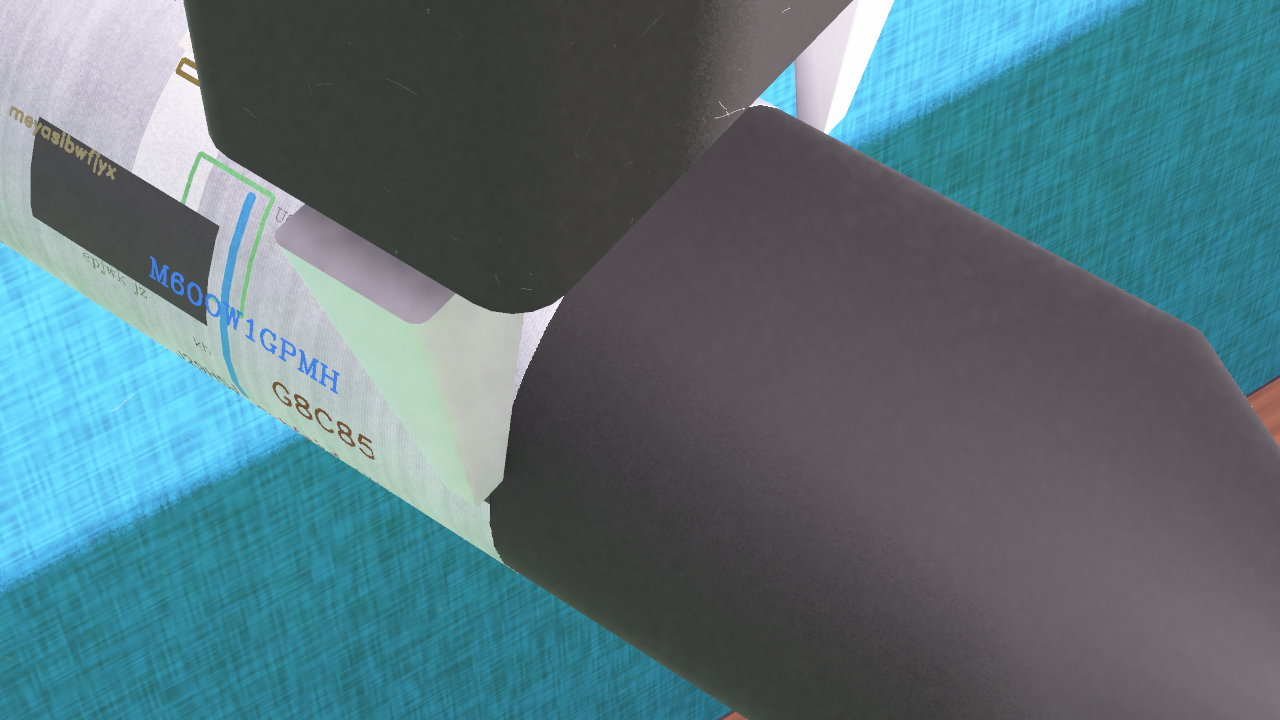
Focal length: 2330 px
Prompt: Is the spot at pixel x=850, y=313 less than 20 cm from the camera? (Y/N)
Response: N

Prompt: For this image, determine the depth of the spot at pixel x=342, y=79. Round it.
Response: About 26 cm

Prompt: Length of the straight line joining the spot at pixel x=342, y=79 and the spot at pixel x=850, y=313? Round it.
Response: About 10 cm

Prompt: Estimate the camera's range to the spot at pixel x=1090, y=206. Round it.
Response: About 123 cm

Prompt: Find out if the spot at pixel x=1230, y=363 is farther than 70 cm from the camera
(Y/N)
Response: Y

